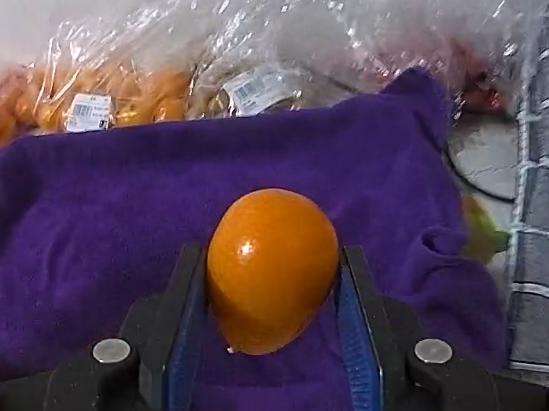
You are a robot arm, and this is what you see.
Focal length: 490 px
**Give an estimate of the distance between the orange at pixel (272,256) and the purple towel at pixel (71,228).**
From the orange at pixel (272,256) to the purple towel at pixel (71,228) it is 10.9 inches.

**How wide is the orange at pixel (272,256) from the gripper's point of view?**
The orange at pixel (272,256) is approximately 1.1 inches in width.

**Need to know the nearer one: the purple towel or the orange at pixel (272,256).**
For the purple towel versus the orange at pixel (272,256), closer to the camera is the orange.

